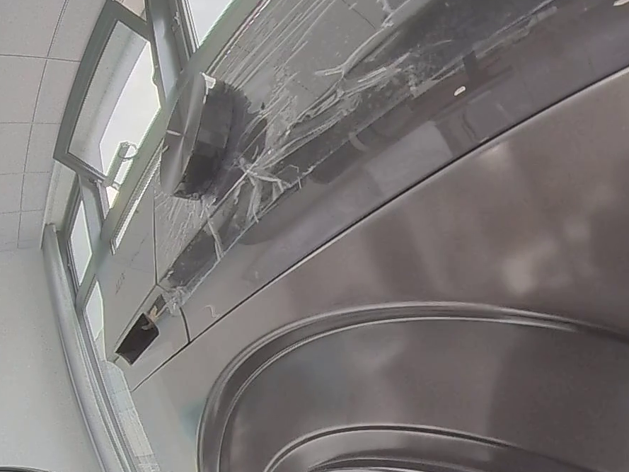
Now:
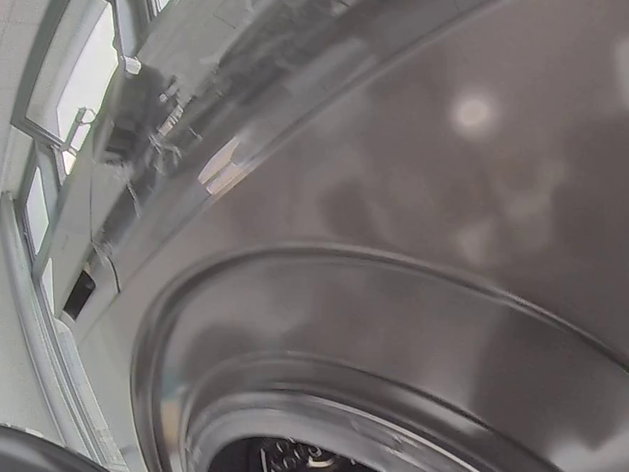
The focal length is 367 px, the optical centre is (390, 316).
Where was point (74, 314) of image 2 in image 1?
[131, 358]
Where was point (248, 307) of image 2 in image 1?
[365, 371]
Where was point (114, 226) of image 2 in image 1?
[187, 269]
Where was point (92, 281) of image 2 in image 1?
[152, 325]
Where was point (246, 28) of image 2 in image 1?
[394, 27]
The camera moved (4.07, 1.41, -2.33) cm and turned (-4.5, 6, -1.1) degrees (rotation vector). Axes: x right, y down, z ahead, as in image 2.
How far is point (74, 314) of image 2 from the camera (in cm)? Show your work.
Same point in image 1: (131, 358)
Lens distortion: too large to triangulate
Depth ≈ 28.2 cm
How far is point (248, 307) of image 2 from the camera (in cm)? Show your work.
Same point in image 1: (365, 371)
Lens distortion: small
With the camera's turn undone = (365, 371) rotated by (4.5, -6, 1.1) degrees = (326, 341)
Disparity in x = 326 - 248 = 78 px
Pixels from centre = 326 - 390 = -64 px
Depth = (focal length * move right - pixels from centre * move ahead) / disparity = (367 * 4.07 - (-64) * (-2.33)) / 78 = (1493.69 - 149.12) / 78 = 1344.57 / 78 = 17.2 cm
